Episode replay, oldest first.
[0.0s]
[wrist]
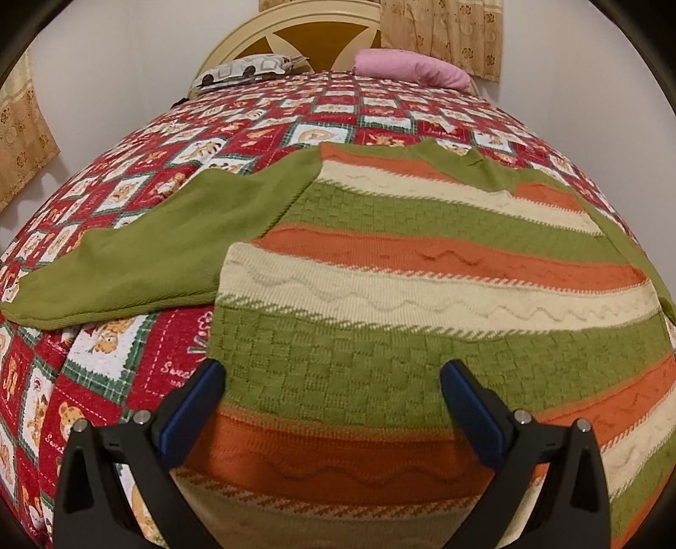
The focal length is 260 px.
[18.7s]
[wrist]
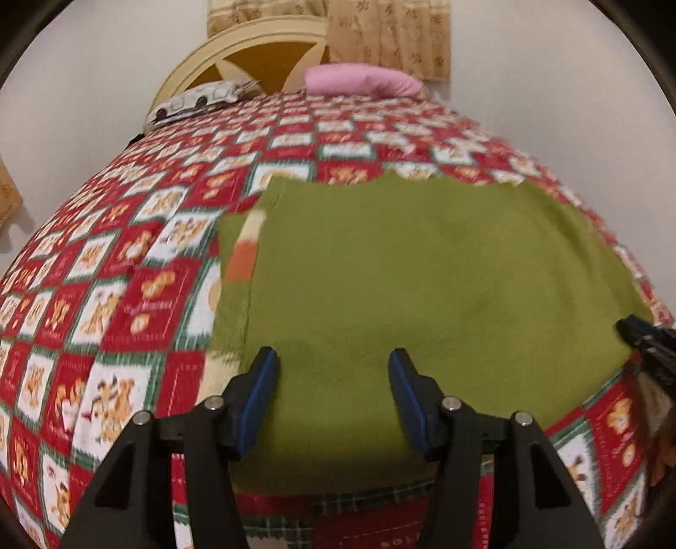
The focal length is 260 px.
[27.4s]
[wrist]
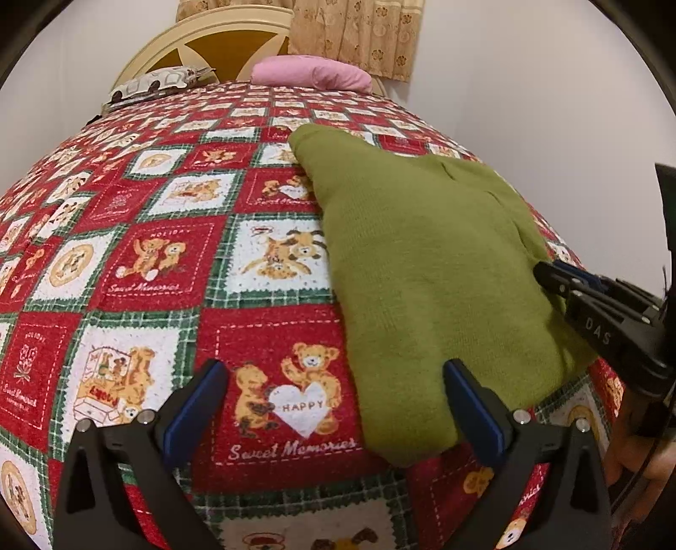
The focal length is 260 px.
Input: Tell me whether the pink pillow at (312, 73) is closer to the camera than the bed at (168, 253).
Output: no
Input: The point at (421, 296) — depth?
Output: 11.5 centimeters
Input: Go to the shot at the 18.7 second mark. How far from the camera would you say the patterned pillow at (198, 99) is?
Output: 88.8 centimeters
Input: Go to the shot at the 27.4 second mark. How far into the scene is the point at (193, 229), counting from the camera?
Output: 17.1 centimeters
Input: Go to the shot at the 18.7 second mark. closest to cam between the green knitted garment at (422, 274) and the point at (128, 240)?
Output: the green knitted garment at (422, 274)
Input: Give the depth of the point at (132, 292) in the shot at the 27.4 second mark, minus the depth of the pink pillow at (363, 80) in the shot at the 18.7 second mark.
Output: -68.5 centimeters
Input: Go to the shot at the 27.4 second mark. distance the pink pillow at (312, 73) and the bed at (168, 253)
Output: 106.7 centimeters
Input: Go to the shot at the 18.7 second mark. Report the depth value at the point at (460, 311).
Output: 13.6 centimeters
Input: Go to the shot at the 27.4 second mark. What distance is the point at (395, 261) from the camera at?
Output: 12.3 centimeters
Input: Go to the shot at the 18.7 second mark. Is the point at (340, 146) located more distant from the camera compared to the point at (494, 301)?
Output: yes
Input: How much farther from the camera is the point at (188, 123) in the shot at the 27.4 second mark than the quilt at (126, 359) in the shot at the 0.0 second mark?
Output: 26.9 centimeters
